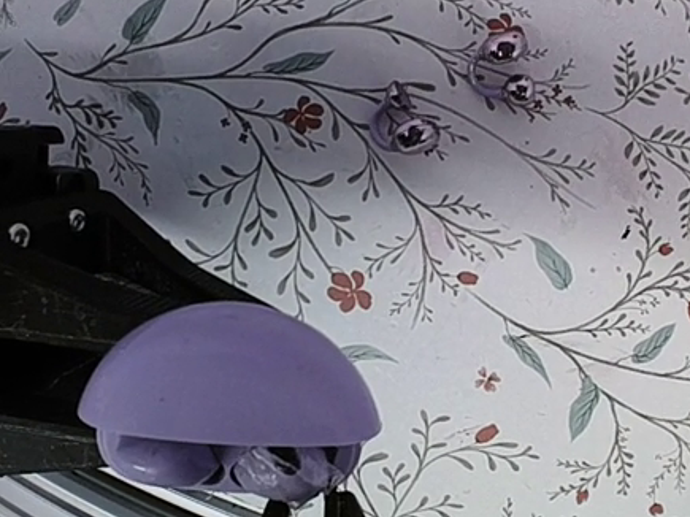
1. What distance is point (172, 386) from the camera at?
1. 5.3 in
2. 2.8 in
2. 2.8 in
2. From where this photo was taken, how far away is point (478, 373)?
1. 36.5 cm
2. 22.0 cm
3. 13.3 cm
2. 22.0 cm
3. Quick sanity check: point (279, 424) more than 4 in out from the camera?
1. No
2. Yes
1. No
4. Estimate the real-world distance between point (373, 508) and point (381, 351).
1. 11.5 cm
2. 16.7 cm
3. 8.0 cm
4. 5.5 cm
3. 8.0 cm
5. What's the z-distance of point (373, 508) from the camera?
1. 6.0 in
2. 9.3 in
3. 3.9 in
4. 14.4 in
2. 9.3 in
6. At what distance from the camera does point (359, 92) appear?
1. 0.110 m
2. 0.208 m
2. 0.208 m
